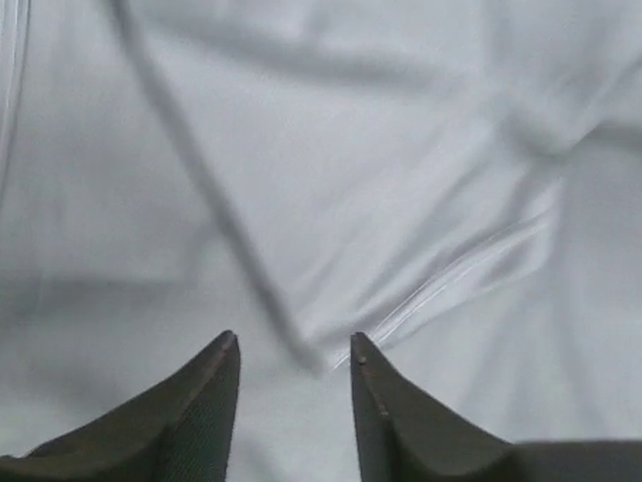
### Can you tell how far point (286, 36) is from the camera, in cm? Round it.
Measured from the camera, point (286, 36) is 19 centimetres away.

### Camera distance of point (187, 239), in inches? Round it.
The range from the camera to point (187, 239) is 7 inches.

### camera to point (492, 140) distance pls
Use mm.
Point (492, 140) lies at roughly 238 millimetres from the camera.

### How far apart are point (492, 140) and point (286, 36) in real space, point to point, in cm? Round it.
The distance separating point (492, 140) and point (286, 36) is roughly 10 centimetres.

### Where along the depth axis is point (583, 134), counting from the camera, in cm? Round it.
From where the picture was taken, point (583, 134) is about 26 centimetres away.

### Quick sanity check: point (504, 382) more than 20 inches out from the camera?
No

